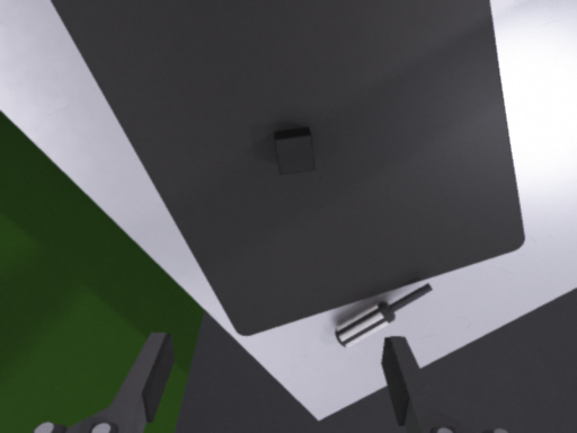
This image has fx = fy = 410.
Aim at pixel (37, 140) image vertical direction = up
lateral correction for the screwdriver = right
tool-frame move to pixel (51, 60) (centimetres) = left 20.3 / up 8.5 / forward 26.2
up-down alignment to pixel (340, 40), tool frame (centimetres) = up 10.1
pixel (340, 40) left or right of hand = right
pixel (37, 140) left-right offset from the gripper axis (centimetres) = left 23.2
